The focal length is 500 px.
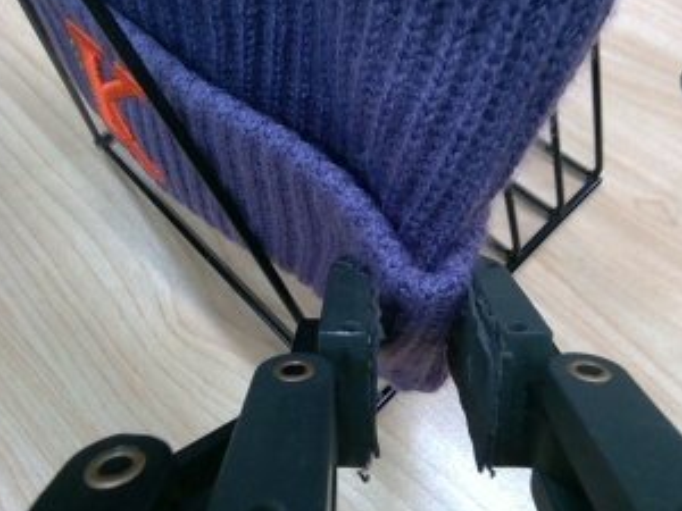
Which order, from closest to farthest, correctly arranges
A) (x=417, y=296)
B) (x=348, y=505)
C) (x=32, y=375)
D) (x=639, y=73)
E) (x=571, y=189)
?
(x=417, y=296) < (x=348, y=505) < (x=32, y=375) < (x=571, y=189) < (x=639, y=73)

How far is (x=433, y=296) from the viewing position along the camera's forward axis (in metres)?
0.077

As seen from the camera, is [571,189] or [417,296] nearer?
[417,296]

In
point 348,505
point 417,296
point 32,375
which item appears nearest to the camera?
point 417,296

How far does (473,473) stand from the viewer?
0.173 m

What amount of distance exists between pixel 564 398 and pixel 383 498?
0.435 ft

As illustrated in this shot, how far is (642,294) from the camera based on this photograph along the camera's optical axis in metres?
0.201

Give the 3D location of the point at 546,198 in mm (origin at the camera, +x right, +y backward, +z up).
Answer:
(97, -225, 27)

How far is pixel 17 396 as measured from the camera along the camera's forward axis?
0.197 meters

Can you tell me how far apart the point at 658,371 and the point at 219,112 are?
0.190 meters

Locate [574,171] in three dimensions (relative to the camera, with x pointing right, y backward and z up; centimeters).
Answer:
(11.3, -23.1, 4.1)

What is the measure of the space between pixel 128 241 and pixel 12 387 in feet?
0.236

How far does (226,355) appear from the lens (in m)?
0.200

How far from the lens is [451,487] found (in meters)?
0.172

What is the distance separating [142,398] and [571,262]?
0.609 feet

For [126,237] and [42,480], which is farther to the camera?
[126,237]

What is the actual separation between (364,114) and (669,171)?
0.224 metres

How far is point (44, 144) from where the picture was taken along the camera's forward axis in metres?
0.258

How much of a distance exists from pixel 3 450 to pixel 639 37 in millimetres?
367

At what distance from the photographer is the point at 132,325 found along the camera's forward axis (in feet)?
0.684

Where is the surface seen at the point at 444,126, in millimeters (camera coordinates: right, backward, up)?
(14, -64, 17)

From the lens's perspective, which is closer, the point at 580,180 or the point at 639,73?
the point at 580,180

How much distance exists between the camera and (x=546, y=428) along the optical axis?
0.212 ft
